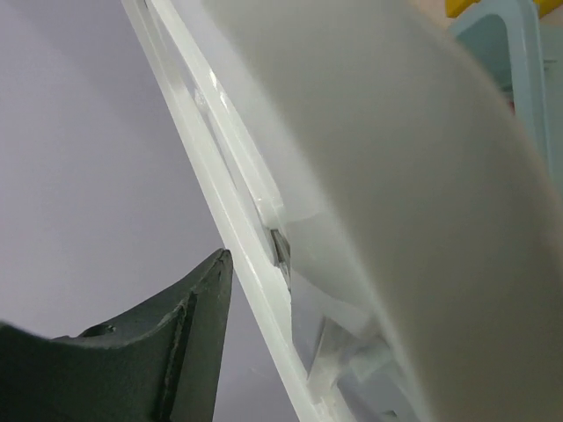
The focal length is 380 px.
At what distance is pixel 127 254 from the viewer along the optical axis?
1.877ft

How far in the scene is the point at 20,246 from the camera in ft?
1.766

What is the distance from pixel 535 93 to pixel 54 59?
62.1 cm

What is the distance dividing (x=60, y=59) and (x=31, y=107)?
0.279 ft

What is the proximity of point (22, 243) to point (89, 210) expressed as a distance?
0.099 m

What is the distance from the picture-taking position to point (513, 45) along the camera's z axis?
21.7cm

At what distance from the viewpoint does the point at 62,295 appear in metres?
0.546

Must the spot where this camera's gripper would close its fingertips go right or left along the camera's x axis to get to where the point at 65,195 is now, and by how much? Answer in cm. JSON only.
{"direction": "left", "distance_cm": 31.8}

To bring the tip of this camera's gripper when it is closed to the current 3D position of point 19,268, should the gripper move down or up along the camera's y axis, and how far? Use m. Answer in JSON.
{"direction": "down", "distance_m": 0.062}

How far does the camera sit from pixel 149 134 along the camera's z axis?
59.2 cm

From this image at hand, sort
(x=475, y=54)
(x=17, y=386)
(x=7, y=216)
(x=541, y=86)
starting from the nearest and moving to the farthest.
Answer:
(x=17, y=386)
(x=541, y=86)
(x=475, y=54)
(x=7, y=216)

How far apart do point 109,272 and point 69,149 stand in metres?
0.192

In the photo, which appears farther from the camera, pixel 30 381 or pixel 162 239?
pixel 162 239

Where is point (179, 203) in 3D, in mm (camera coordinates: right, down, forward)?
(-161, -12, 601)

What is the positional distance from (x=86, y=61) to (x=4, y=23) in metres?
0.118

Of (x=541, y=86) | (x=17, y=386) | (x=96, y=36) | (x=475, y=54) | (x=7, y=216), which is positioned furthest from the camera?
(x=96, y=36)

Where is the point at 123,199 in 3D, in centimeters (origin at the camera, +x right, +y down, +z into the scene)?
(-23.8, -1.8, 57.5)

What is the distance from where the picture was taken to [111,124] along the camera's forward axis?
579 mm

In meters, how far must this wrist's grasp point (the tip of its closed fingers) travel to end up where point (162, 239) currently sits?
0.477

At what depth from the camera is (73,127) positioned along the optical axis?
566 millimetres

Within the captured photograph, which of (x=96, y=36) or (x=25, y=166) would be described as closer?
(x=25, y=166)

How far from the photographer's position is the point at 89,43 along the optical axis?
58.0 centimetres

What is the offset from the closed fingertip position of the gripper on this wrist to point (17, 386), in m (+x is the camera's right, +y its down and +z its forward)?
(-0.024, -0.005, -0.118)

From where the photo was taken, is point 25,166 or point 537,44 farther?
point 25,166

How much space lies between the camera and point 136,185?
581mm

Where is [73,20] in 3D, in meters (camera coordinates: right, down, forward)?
(-0.316, -0.289, 0.574)

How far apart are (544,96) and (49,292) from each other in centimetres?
61.2
